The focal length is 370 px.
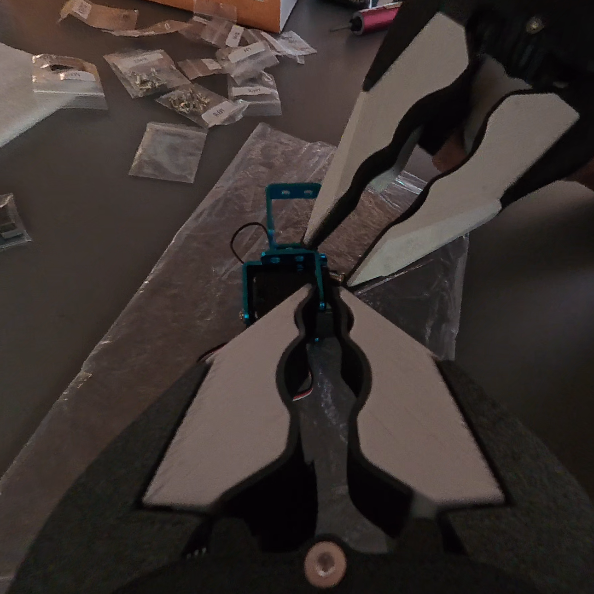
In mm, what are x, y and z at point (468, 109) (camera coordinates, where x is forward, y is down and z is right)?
(165, -82, 77)

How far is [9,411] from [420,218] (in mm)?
189

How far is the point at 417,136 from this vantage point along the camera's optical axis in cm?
16.9

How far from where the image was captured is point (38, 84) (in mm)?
280

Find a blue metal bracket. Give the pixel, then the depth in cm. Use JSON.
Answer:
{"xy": [283, 259], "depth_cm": 15.8}

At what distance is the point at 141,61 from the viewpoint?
0.317 m

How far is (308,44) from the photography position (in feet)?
1.249

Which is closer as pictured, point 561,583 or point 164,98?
point 561,583

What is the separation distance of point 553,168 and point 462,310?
0.106m

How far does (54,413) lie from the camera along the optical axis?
168 millimetres

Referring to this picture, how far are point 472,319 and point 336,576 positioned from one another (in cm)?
19.7

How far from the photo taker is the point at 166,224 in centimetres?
23.6

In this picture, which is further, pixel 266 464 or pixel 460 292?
pixel 460 292

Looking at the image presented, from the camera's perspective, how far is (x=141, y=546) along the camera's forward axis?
0.057 meters

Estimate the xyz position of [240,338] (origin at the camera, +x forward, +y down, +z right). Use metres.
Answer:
(0.104, 0.012, -0.015)

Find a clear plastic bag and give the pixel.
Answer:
(185, 313)

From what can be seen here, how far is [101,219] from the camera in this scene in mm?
233

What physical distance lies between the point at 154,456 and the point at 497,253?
251mm

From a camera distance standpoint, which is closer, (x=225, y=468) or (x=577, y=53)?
(x=225, y=468)
